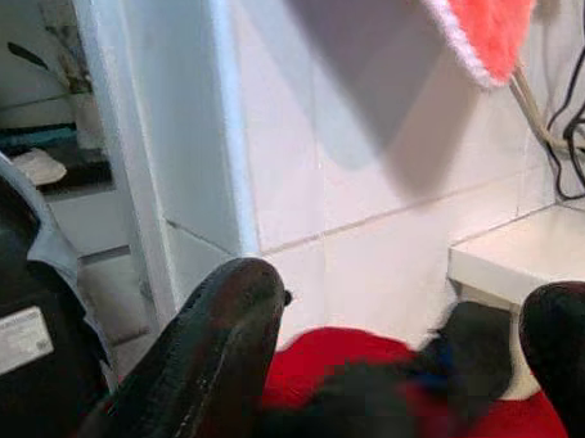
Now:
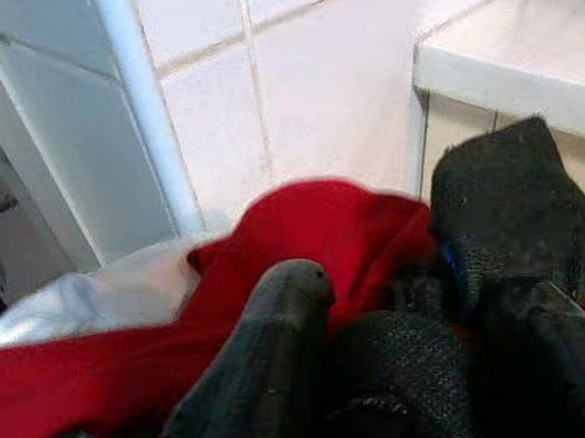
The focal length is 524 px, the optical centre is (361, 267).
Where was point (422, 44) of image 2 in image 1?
[453, 248]
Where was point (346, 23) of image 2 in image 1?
[393, 231]
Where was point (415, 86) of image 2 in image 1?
[448, 277]
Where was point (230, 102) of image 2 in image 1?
[305, 275]
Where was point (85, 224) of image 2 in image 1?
hidden
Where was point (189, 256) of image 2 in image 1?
hidden
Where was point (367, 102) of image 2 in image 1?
[407, 285]
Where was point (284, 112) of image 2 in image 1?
[342, 286]
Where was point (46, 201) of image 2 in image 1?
hidden
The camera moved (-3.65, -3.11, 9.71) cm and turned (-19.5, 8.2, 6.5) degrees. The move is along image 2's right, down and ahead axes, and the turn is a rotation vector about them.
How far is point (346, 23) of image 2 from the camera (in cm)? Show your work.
In image 1: (393, 231)
Lens distortion: small
Without the rotation = (393, 231) rotated by (19.5, -8.2, -6.5) degrees = (301, 40)
Parallax in x = 301 − 346 = -45 px
Pixels from centre = 301 − 361 = -60 px
Depth = (focal length × move right − pixels from centre × move ahead) / parallax = (524 × (-3.65) − (-60) × 9.71) / (-45) = (-1912.6 − (-582.6)) / (-45) = -1330 / (-45) = 29.6 cm
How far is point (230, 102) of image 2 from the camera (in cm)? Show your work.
In image 1: (305, 275)
Lens distortion: small
Without the rotation = (305, 275) rotated by (19.5, -8.2, -6.5) degrees = (212, 100)
Parallax in x = 212 − 230 = -18 px
Pixels from centre = 212 − 361 = -149 px
Depth = (focal length × move right − pixels from centre × move ahead) / parallax = (524 × (-3.65) − (-149) × 9.71) / (-18) = (-1912.6 − (-1446.79)) / (-18) = -465.81 / (-18) = 25.9 cm
